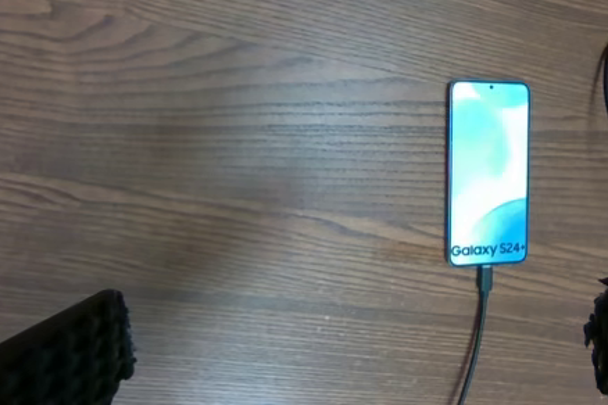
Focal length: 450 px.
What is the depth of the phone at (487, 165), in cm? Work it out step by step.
Real size ≈ 15.6 cm
Endpoints: (486, 264), (489, 83)
Size in pixels = √((489 - 486)² + (264 - 83)²) = 181 px
Distance = focal length × real size / size in pixels = 450 × 15.6 / 181 = 38.8 cm
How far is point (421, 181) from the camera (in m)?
0.381
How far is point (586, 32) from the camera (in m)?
0.415
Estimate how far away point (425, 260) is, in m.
0.384
